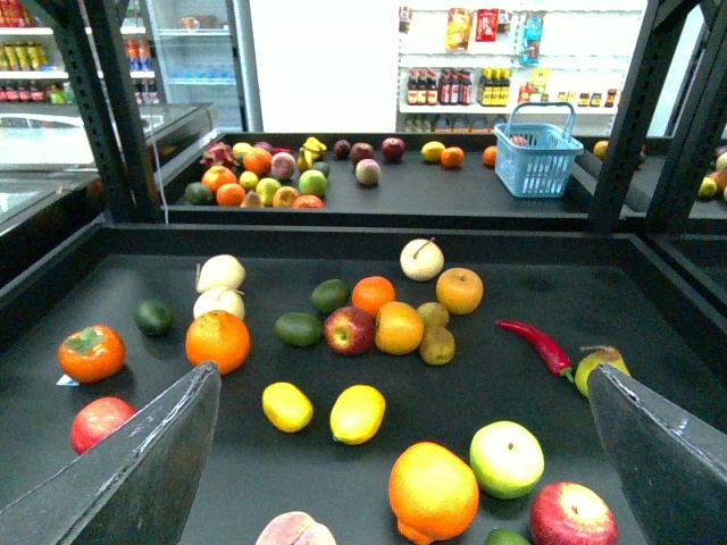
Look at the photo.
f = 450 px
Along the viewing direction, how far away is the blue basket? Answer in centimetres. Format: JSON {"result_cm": 129.9}
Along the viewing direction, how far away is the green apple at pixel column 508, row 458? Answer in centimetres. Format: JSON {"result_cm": 50.5}
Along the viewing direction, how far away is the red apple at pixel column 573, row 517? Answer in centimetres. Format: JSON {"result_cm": 44.2}
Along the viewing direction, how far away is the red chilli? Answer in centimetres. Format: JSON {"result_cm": 73.3}
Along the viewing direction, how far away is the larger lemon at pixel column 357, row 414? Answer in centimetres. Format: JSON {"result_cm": 57.8}
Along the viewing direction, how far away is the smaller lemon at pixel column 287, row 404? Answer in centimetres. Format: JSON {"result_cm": 60.0}
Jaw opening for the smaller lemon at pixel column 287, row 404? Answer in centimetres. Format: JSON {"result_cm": 7.7}
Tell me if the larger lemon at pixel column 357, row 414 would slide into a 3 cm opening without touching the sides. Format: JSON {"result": false}
